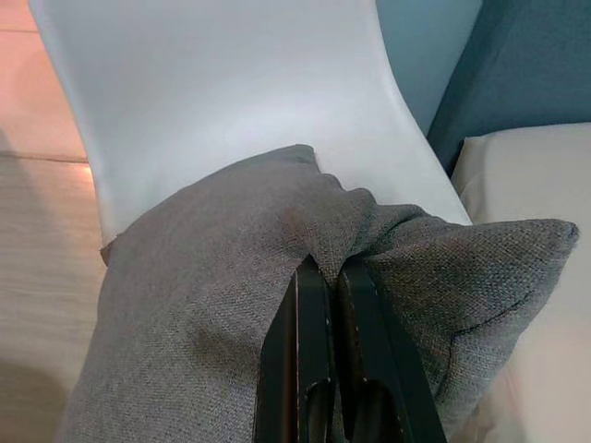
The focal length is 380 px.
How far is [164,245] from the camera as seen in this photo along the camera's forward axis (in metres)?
0.24

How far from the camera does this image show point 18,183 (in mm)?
936

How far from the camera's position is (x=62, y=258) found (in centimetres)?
84.8

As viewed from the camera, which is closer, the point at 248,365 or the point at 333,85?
the point at 248,365

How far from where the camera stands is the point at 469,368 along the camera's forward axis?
0.324 ft

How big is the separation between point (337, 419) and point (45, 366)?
921 mm

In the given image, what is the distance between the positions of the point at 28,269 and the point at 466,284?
0.99 meters

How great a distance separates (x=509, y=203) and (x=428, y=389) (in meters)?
0.43

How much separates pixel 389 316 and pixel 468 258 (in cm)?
2.8

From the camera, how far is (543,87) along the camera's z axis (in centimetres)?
45.6

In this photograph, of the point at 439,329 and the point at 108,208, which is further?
the point at 108,208

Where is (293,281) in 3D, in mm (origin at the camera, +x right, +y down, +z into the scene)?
(-1, 16, 91)

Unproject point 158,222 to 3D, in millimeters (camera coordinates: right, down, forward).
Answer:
(-104, 5, 283)

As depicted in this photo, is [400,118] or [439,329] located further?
[400,118]

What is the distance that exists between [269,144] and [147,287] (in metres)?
0.32

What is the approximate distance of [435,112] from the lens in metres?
0.62

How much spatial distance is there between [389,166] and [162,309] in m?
0.38

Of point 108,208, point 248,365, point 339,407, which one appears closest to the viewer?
point 339,407

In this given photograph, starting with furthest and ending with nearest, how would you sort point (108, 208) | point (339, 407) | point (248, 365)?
point (108, 208), point (248, 365), point (339, 407)

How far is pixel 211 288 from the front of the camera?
0.15 meters

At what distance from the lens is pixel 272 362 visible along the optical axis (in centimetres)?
7.4

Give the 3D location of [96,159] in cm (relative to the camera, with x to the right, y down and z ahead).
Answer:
(-25.4, -7.3, 47.8)

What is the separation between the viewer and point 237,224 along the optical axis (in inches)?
7.07
